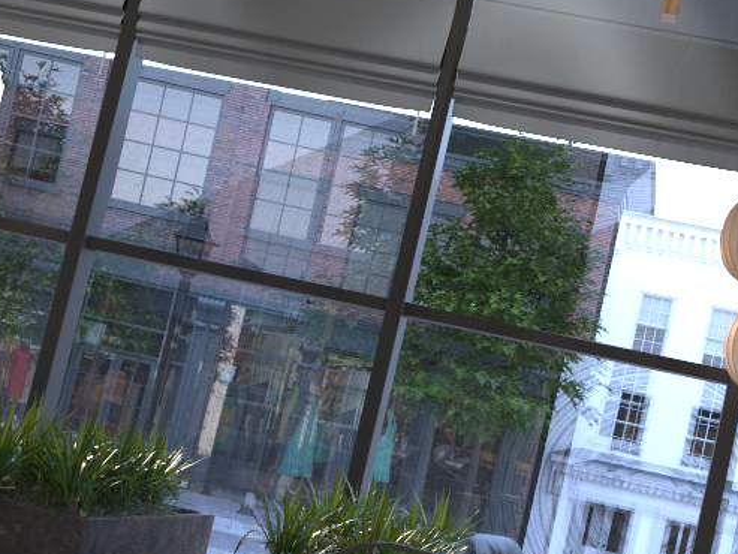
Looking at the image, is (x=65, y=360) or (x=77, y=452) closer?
(x=77, y=452)

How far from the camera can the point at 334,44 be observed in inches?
325

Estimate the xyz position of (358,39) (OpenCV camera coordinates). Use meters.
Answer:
(-0.06, -1.44, 8.25)

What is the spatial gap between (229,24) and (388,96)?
3.59 feet

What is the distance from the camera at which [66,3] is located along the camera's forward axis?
28.7 ft

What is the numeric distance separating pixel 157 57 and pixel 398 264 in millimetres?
2061

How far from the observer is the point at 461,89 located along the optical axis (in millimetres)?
8090

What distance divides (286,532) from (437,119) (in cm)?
312

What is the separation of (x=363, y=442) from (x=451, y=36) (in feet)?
8.27

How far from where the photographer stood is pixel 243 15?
844 cm

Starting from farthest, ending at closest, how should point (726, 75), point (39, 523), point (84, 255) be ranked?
point (84, 255) > point (726, 75) > point (39, 523)

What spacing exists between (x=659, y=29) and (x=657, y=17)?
7 cm

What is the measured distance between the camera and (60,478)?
6.34 meters

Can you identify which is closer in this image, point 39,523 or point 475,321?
point 39,523

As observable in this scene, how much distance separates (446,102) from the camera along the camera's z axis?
8.11 m

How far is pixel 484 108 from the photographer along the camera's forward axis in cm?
809

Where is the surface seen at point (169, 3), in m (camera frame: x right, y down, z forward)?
(-1.23, -1.70, 8.55)

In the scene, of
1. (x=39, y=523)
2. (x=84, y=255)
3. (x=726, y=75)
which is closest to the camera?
(x=39, y=523)

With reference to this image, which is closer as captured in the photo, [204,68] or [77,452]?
[77,452]

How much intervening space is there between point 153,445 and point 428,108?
261 cm

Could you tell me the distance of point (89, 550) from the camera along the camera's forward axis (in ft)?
20.7

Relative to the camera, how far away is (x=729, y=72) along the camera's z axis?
7.78m

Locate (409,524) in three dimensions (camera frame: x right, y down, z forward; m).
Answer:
(0.21, 1.28, 6.81)
